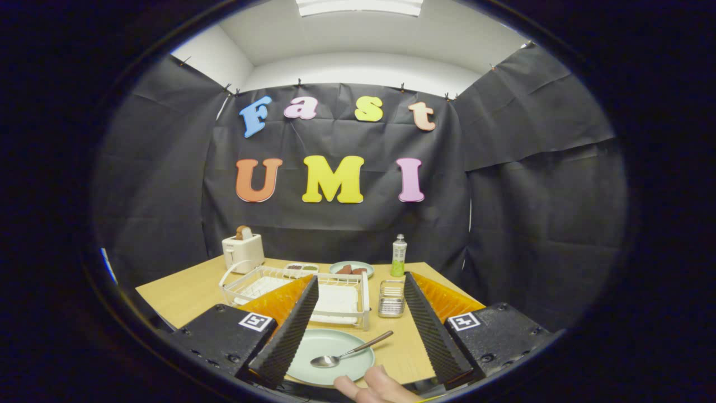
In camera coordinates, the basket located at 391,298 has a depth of 42.7 centimeters.
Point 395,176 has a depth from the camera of 104.6 centimeters.
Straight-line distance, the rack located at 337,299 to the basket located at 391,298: 17.3 centimeters.
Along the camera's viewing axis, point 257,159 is 93.8 centimeters out.
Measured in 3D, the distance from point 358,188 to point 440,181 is 52.8 centimeters.
